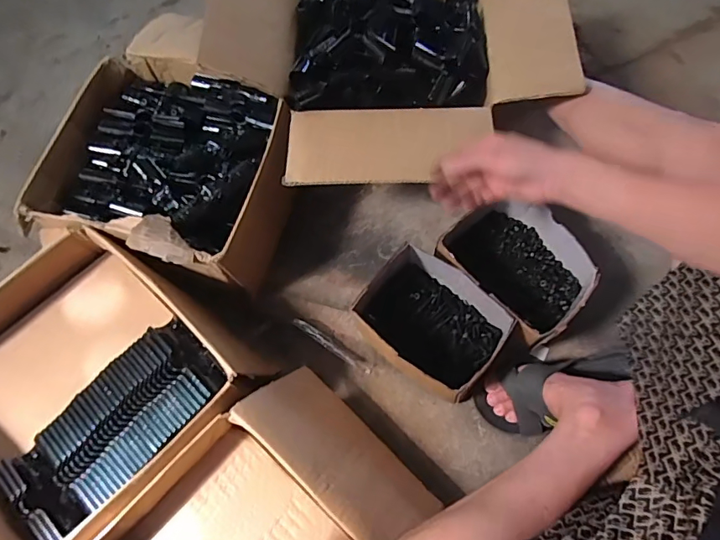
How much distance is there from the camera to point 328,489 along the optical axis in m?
0.55

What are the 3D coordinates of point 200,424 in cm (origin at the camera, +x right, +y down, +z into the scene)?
(-18.2, 17.9, 57.9)

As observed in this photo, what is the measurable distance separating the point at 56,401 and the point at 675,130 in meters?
0.86

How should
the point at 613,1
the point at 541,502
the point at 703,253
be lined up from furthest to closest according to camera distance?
the point at 613,1
the point at 541,502
the point at 703,253

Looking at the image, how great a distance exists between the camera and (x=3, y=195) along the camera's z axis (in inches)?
34.29

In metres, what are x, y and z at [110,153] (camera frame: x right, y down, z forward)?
(-0.380, -0.180, 0.781)

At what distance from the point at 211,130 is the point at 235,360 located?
0.40 meters

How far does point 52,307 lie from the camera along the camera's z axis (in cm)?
70.4

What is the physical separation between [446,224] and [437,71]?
0.773 ft

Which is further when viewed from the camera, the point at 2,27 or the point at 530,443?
the point at 2,27

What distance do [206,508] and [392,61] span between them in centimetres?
65.3

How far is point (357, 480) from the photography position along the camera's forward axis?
57.1cm

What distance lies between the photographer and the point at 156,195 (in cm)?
73.4

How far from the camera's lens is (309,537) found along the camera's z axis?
566mm

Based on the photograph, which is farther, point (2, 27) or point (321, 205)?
point (2, 27)

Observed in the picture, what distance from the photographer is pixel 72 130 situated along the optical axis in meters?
0.78

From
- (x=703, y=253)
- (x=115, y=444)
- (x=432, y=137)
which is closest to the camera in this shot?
(x=703, y=253)

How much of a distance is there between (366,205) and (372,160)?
0.533ft

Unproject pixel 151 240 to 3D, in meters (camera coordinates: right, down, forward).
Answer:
(-0.264, -0.038, 0.645)

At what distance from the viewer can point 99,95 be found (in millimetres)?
798

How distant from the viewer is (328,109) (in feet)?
2.41

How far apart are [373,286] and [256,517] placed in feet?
1.03

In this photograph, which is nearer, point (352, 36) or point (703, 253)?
point (703, 253)
